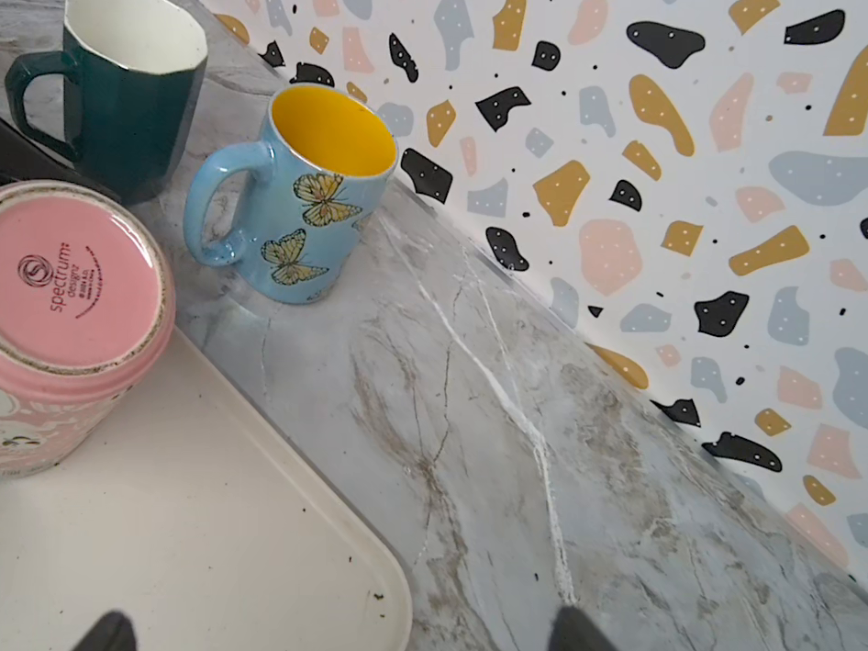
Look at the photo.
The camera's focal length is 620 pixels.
<question>Would the teal mug at [121, 119] need a longer hook than the pink mug at [48, 319] to pull it in to the camera?</question>
<answer>yes</answer>
<question>Is more or less of the teal mug at [121, 119] found on the photo's left half than on its right half?</question>
<answer>more</answer>
<question>Suppose the blue butterfly mug at [280, 234] and the pink mug at [48, 319] were shifted, keeping their distances from the camera, so it looked straight through both. Which would be in front, the pink mug at [48, 319] or the blue butterfly mug at [280, 234]?</question>
<answer>the pink mug</answer>
<question>Would choosing the blue butterfly mug at [280, 234] be an error if the request was for whichever of the blue butterfly mug at [280, 234] and the pink mug at [48, 319] is further left in the image?</question>
<answer>yes</answer>
<question>From the camera, which is not to the right of the other, the blue butterfly mug at [280, 234] or the teal mug at [121, 119]?</question>
<answer>the teal mug</answer>
